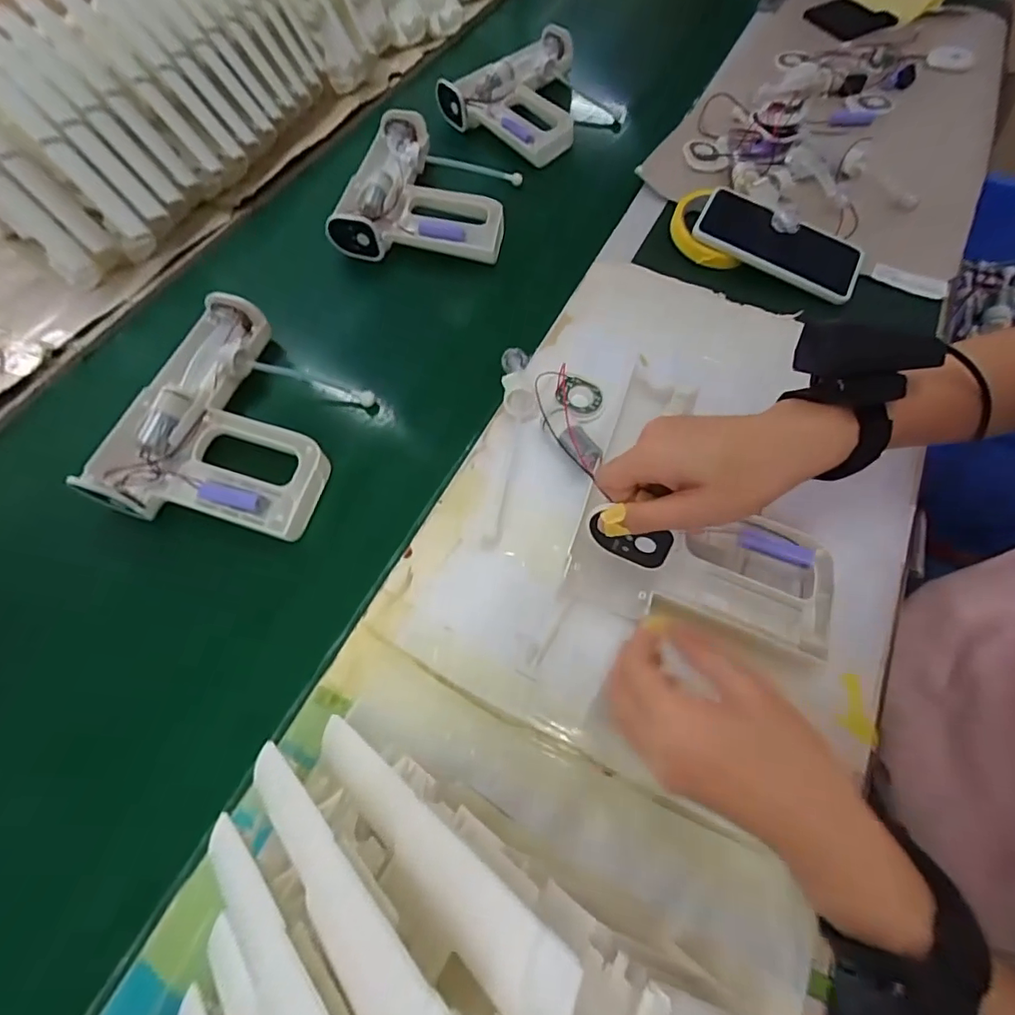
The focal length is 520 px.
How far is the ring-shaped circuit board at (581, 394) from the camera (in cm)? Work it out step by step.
Edge pixels: (557, 382), (602, 403)
Physical size across the view ~ 4.3 cm
Size in pixels = sqrt((602 - 557)**2 + (403 - 382)**2) = 50 px
Depth = focal length * physical size / size in pixels = 520 * 4.3 / 50 = 44.7 cm
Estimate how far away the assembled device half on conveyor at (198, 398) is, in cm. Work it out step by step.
Edge pixels: (256, 306), (107, 506)
Physical size across the view ~ 22.0 cm
Size in pixels = sqrt((256 - 107)**2 + (506 - 306)**2) = 249 px
Depth = focal length * physical size / size in pixels = 520 * 22.0 / 249 = 45.9 cm
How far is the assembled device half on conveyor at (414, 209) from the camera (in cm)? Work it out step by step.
Edge pixels: (325, 225), (504, 225)
Physical size across the view ~ 21.0 cm
Size in pixels = 504 - 325 = 179 px
Depth = focal length * physical size / size in pixels = 520 * 21.0 / 179 = 61.0 cm
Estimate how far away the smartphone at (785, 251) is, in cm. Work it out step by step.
Edge pixels: (701, 209), (856, 281)
Physical size across the view ~ 17.5 cm
Size in pixels = sqrt((856 - 701)**2 + (281 - 209)**2) = 171 px
Depth = focal length * physical size / size in pixels = 520 * 17.5 / 171 = 53.2 cm
